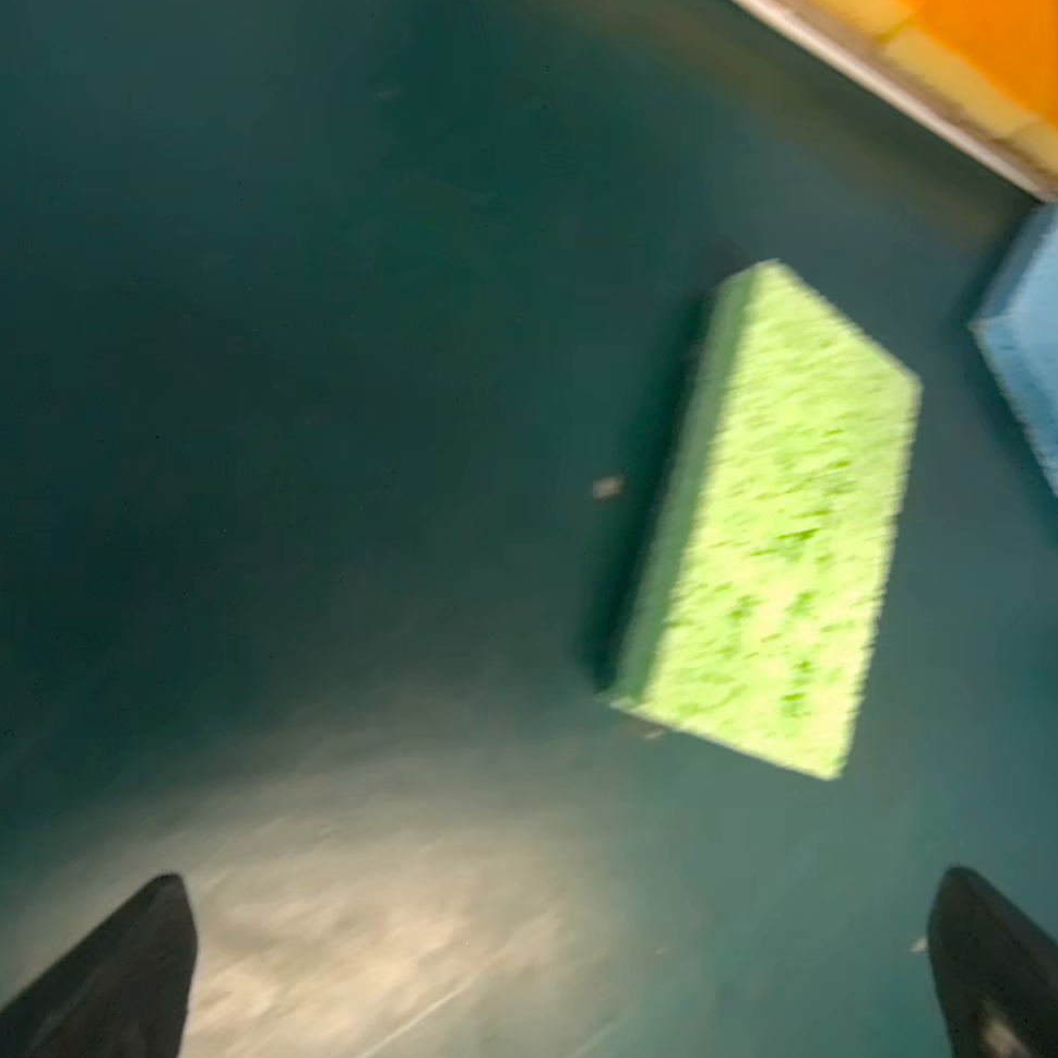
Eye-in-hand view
If the robot picked up the light blue sponge at (1051, 325), it would carry it to the green sponge at (775, 531) by moving it to the left in the frame.
toward the light blue sponge at (1051, 325), the camera-relative depth direction for the green sponge at (775, 531): farther
Considering only the image's vertical axis, the way the green sponge at (775, 531) lies from the light blue sponge at (1051, 325) is down.
